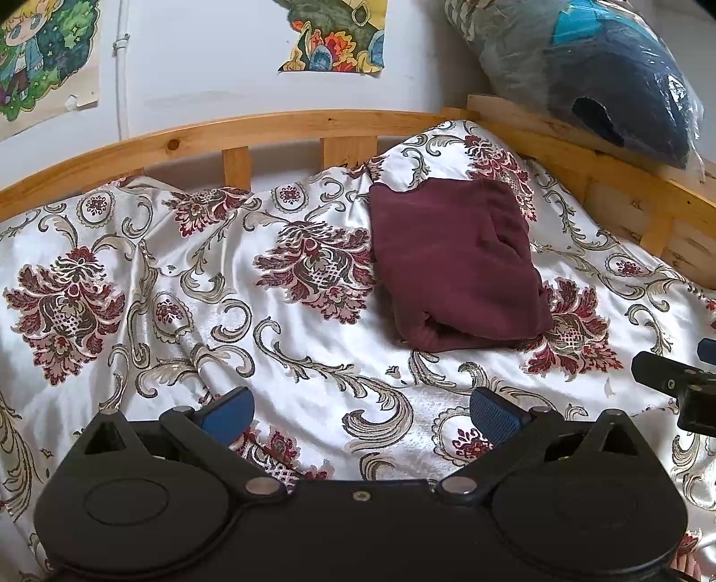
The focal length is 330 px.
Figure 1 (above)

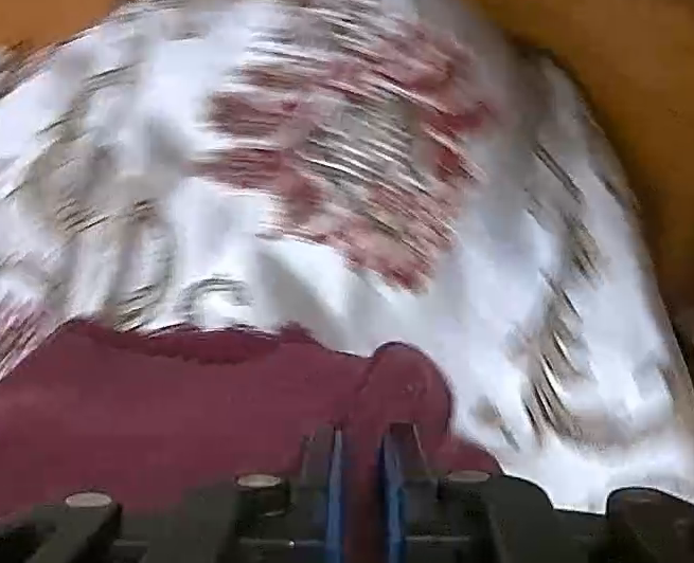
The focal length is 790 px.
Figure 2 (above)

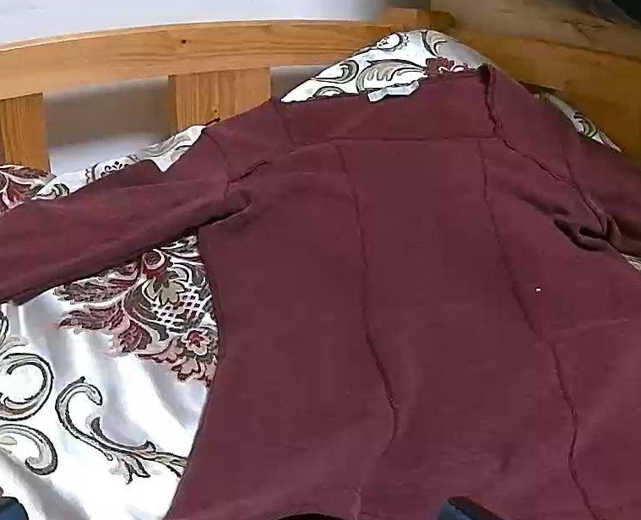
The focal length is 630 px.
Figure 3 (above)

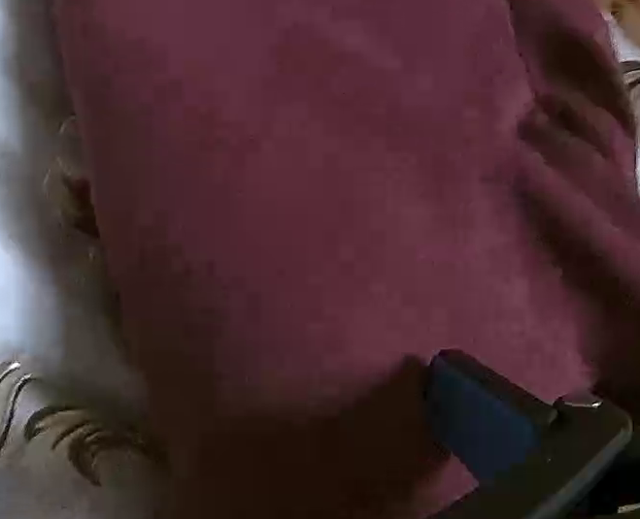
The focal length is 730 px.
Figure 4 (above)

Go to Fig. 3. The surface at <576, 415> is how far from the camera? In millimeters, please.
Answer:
340 millimetres.
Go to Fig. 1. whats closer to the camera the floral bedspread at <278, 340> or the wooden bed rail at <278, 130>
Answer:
The floral bedspread.
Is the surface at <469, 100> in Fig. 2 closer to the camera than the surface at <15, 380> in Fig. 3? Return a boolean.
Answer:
False
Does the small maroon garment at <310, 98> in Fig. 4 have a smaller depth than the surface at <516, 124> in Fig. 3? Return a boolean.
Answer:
True
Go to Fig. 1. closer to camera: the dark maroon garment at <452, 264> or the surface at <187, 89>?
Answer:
The dark maroon garment at <452, 264>.
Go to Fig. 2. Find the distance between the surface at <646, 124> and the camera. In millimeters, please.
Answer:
373 millimetres.
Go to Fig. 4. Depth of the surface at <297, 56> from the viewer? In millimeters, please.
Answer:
182 millimetres.
